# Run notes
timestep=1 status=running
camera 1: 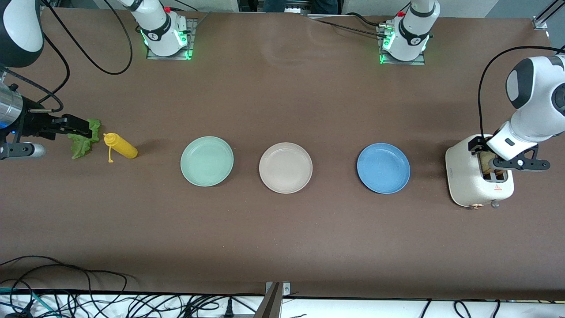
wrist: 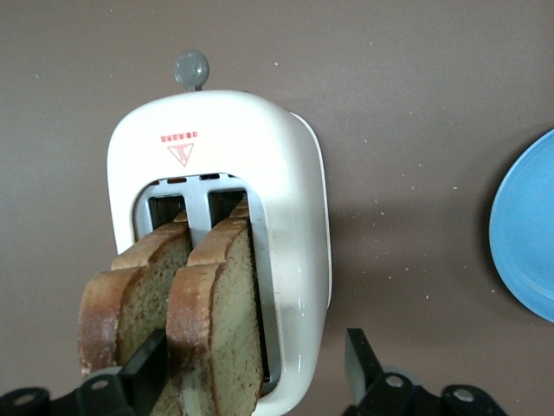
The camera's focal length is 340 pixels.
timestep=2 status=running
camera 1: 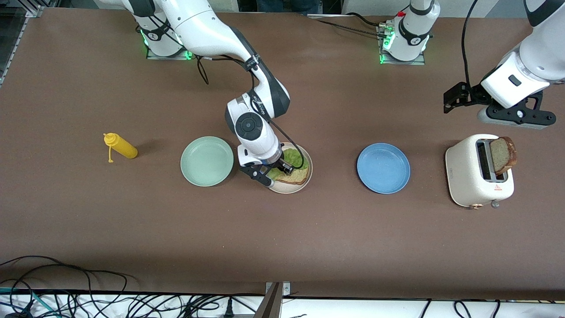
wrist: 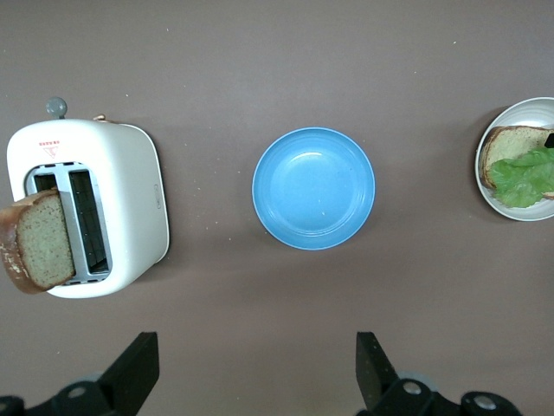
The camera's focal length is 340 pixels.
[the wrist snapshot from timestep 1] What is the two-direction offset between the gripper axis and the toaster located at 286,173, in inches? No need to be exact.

1 inch to the right and 3 inches up

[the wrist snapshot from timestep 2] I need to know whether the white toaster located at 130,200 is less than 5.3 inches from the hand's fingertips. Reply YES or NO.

NO

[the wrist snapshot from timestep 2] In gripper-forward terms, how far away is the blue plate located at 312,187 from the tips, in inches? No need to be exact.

16 inches

